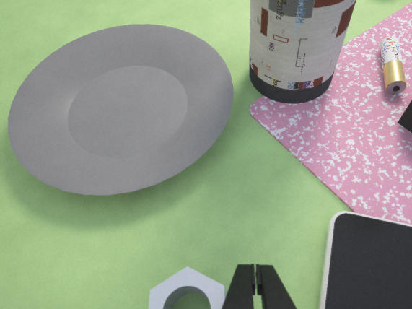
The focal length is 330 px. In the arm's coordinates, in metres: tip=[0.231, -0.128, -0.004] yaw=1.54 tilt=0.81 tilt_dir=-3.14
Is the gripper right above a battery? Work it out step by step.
Battery: pixel (392, 65)
Where the gripper would land if it went straight down: (253, 282)
Gap right in the image ~ 0.105 m
Gap up in the image ~ 0.157 m
Image right, in the arm's axes = (cos(yaw), sin(yaw)) = (cos(1.54), sin(1.54)) = (0.031, 1.000)
Image up, in the arm's axes = (-sin(yaw), cos(yaw)) = (-1.000, 0.031)
Move = gap right * image right + gap up * image up = 0.105 * (0.031, 1.000) + 0.157 * (-1.000, 0.031) = (-0.154, 0.110) m
Goal = tip + move = (0.231, -0.128) + (-0.154, 0.110) = (0.077, -0.018) m
Length of the move = sqrt((-0.154)**2 + 0.110**2) = 0.189 m
Lined up (within 0.02 m)? 0.189 >= 0.02, so no
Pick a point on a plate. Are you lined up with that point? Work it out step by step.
Plate: pixel (120, 109)
Where the gripper would land if it went straight down: (253, 282)
Gap right in the image ~ -0.101 m
Gap up in the image ~ 0.126 m
Image right, in the arm's axes = (cos(yaw), sin(yaw)) = (cos(1.54), sin(1.54)) = (0.031, 1.000)
Image up, in the arm's axes = (-sin(yaw), cos(yaw)) = (-1.000, 0.031)
Move = gap right * image right + gap up * image up = -0.101 * (0.031, 1.000) + 0.126 * (-1.000, 0.031) = (-0.129, -0.097) m
Goal = tip + move = (0.231, -0.128) + (-0.129, -0.097) = (0.102, -0.225) m
Length of the move = sqrt((-0.129)**2 + (-0.097)**2) = 0.161 m
Lined up (within 0.02 m)? 0.161 >= 0.02, so no
